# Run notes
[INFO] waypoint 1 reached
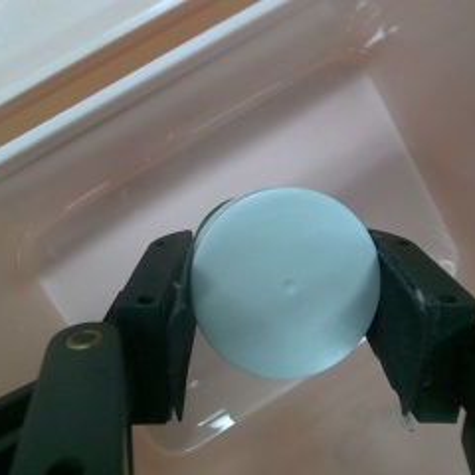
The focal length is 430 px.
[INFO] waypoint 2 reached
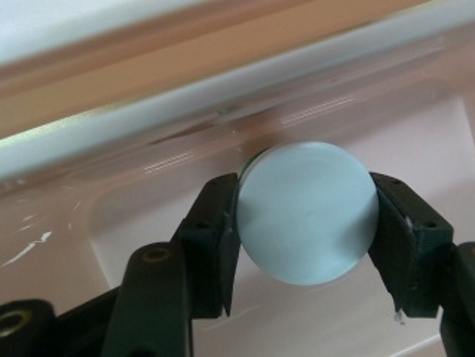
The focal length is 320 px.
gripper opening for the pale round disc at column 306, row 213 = 0.039 m
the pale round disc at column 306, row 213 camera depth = 0.089 m
